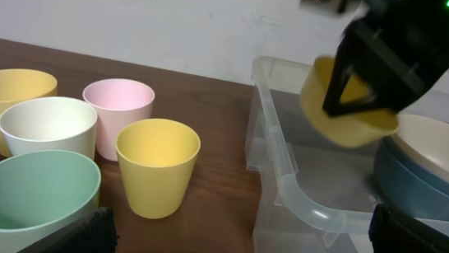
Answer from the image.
If this photo were cropped to just its left half, would most of the yellow bowl at (x=352, y=129) survive the crop?
1: no
2: yes
Answer:
1: no
To push the blue bowl at (x=414, y=195) off the nearer of the photo's left and right edges, which side of it do I poke, left or right?
1: left
2: right
Answer:
1: left
